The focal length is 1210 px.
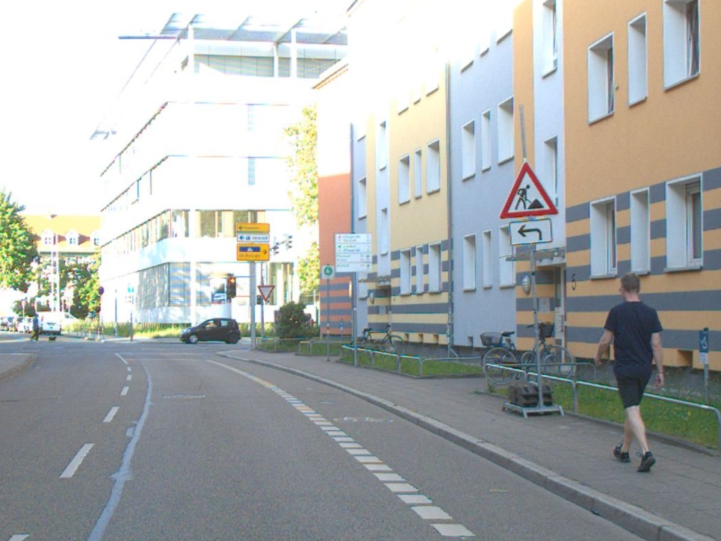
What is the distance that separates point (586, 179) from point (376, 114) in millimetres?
19460

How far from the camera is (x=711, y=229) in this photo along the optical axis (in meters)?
18.4

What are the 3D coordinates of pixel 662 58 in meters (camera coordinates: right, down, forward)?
(4.83, -3.24, 20.08)

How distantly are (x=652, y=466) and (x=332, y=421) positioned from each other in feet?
21.4

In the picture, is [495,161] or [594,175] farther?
[495,161]

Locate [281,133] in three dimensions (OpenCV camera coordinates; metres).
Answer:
(-5.18, -8.48, 78.55)

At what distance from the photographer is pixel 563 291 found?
26128mm

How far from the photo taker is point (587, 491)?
10.4 meters

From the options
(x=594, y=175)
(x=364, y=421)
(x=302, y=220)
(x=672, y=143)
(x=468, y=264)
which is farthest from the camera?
(x=302, y=220)

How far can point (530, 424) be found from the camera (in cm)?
1572

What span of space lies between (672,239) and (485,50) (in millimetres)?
11861

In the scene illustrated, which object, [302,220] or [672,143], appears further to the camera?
[302,220]

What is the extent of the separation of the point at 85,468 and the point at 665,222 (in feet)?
37.8

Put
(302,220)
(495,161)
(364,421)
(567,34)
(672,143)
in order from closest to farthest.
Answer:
(364,421) → (672,143) → (567,34) → (495,161) → (302,220)

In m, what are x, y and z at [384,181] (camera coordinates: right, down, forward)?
(0.78, -2.86, 41.32)

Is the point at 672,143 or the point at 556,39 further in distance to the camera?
the point at 556,39

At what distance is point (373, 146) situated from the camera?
42.5 meters

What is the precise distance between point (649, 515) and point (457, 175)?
24508mm

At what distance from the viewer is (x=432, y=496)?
1022 cm

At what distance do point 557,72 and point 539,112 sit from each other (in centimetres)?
132

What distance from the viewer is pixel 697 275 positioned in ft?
61.7

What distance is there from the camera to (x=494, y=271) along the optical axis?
29.7 metres

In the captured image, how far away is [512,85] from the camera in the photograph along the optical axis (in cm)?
2811
